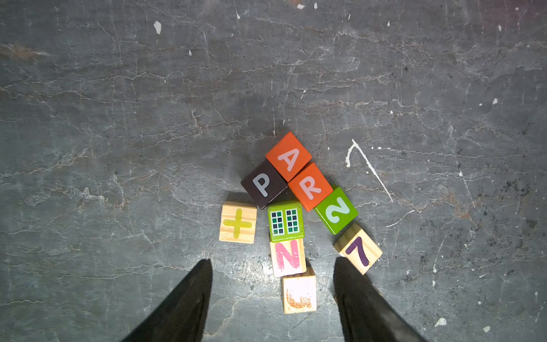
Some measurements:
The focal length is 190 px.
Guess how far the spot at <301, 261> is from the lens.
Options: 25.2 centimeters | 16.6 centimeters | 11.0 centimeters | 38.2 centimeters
16.6 centimeters
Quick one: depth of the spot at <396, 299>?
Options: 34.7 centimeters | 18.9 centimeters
18.9 centimeters
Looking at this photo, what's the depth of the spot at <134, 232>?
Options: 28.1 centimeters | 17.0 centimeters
17.0 centimeters
